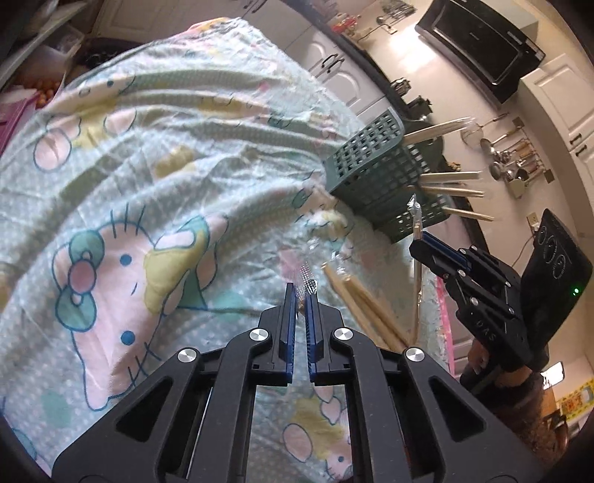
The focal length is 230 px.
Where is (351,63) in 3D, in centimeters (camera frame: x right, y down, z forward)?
(28.2, -89.9, 91.4)

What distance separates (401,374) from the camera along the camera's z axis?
61 millimetres

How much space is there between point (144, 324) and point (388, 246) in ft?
1.129

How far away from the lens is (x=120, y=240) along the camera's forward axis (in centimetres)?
9.4

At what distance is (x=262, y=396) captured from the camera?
115 mm

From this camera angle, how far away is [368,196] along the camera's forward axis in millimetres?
285

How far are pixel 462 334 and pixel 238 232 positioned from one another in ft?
3.176

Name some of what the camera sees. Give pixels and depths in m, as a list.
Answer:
- cartoon-print tablecloth (148,193): 0.115 m

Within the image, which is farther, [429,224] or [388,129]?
[429,224]

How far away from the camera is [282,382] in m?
0.067

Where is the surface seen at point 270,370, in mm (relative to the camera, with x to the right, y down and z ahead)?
(-9, 44, 65)

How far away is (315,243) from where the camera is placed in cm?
21.2

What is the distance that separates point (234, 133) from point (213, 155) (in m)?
0.044

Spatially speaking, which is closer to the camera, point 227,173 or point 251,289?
point 251,289

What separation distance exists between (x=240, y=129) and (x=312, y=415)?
0.257 m

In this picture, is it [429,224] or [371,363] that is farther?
[429,224]

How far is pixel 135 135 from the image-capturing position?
4.85 inches

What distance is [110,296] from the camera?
0.080 m
